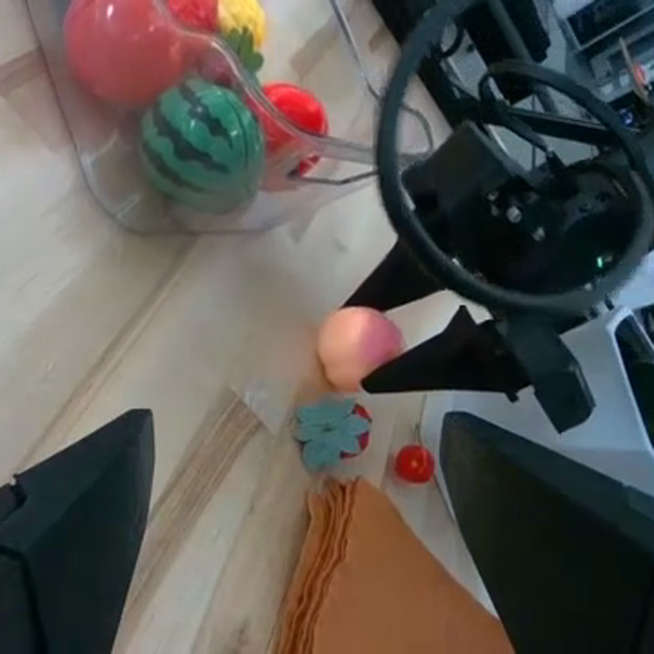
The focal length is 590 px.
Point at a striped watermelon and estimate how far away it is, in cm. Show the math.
Location: (202, 146)
Edges: (188, 206), (215, 85)
Size in pixels = √((215 − 188)² + (206 − 85)²) = 124 px
True size ≈ 5.4 cm
Distance = focal length × true size ÷ size in pixels = 590 × 5.4 ÷ 124 = 25.7 cm
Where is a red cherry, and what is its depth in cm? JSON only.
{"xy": [413, 460], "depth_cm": 34.7}
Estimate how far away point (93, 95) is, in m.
0.253
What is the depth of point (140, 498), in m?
0.095
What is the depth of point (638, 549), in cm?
6.1
